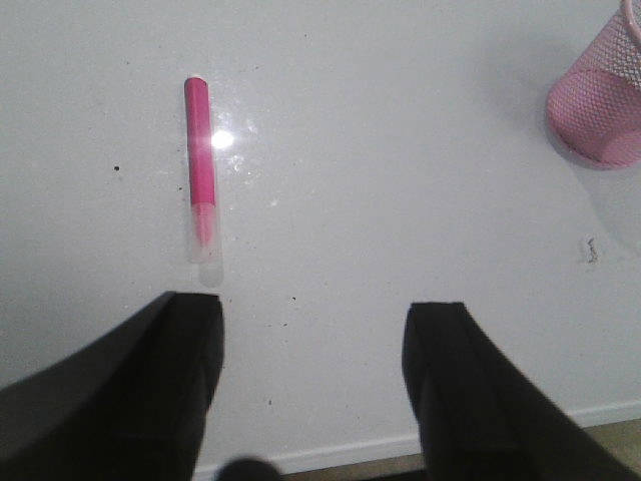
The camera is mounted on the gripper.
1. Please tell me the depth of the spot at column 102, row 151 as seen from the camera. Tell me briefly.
Roughly 327 mm from the viewpoint.
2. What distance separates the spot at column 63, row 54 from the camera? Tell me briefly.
Looks like 354 mm.
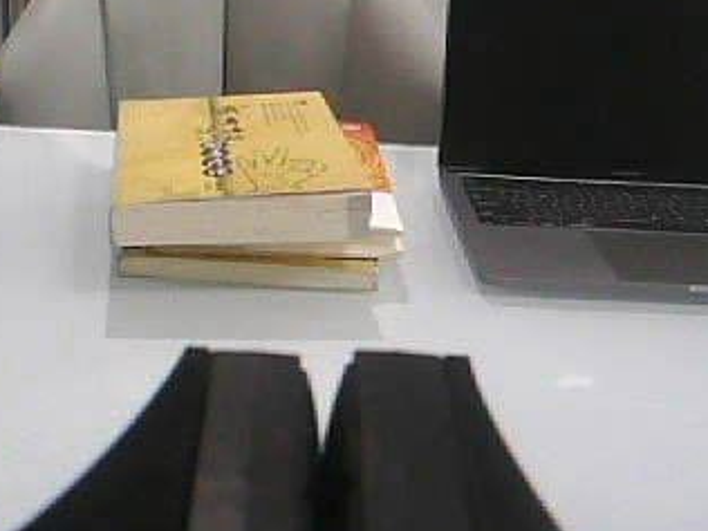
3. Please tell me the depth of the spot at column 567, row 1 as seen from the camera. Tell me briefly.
Roughly 825 mm from the viewpoint.
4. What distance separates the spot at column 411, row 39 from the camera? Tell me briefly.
Looks like 1107 mm.
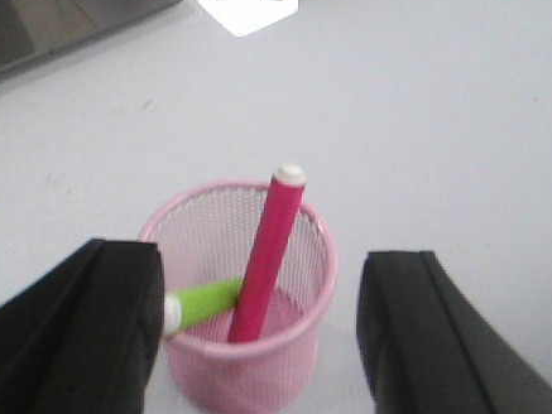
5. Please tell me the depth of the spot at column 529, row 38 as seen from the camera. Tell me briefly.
Roughly 501 mm from the viewpoint.
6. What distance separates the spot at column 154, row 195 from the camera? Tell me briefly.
Looks like 411 mm.
